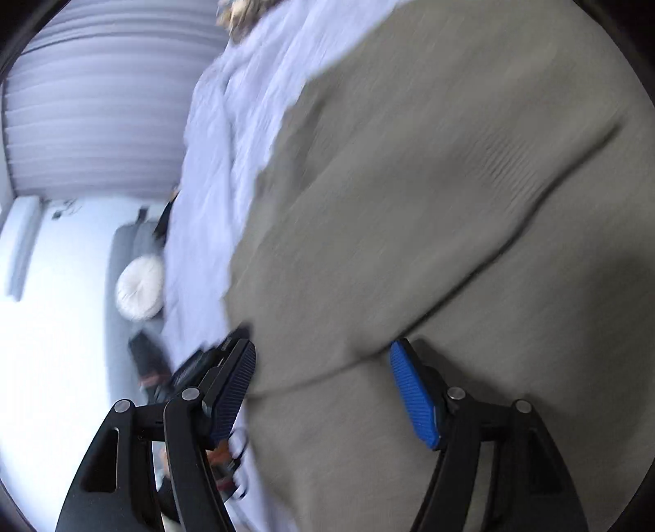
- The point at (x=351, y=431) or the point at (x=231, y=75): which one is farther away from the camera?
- The point at (x=231, y=75)
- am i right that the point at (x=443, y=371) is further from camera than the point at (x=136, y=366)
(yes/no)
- No
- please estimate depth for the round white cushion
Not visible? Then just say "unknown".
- 106 centimetres
